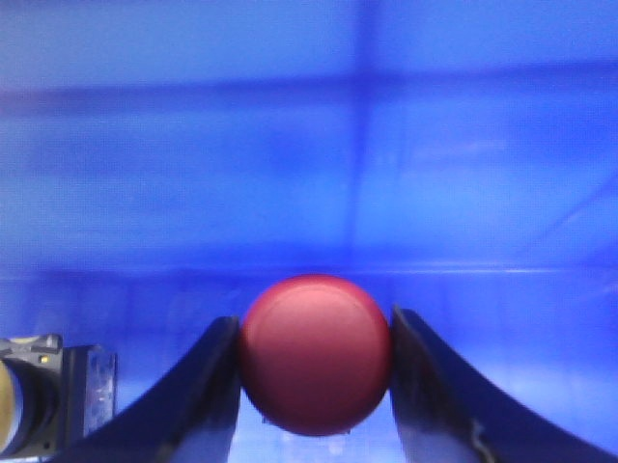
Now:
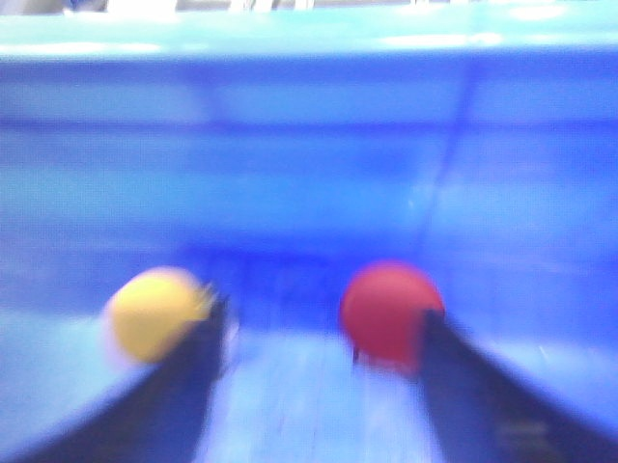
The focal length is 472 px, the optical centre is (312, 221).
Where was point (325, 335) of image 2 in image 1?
hidden
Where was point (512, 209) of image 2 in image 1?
[465, 205]
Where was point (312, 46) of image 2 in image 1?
out of view
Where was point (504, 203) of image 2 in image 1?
[454, 196]
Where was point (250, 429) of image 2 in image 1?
out of view
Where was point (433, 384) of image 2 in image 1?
on the gripper
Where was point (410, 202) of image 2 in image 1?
[322, 202]
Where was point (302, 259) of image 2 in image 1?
[204, 280]
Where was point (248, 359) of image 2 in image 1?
hidden
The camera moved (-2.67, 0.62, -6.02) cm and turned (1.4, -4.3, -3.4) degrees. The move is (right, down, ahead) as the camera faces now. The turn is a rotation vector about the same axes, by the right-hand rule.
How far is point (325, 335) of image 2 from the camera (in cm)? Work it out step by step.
Match in image 1: hidden, so can't triangulate
Depth ≈ 24.7 cm
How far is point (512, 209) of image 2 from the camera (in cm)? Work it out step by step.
Match in image 1: (465, 205)
Lens distortion: small
Without the rotation = (465, 205) rotated by (-1.4, 4.3, 3.4) degrees = (505, 227)
Parallax in y = 227 − 209 = 18 px
Pixels from centre = 227 − 221 = 6 px
Depth = (focal length × move down − pixels from centre × move ahead) / parallax = (472 × 0.62 − 6 × (-6.02)) / 18 = (292.64 − (-36.12)) / 18 = 328.76 / 18 = 18.3 cm
